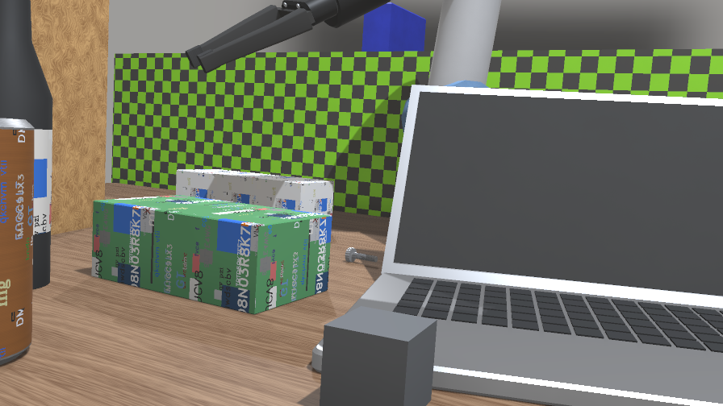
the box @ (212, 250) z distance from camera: 45.1 centimeters.
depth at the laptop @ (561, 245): 53.3 centimeters.
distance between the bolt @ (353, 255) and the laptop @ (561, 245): 20.2 centimeters.
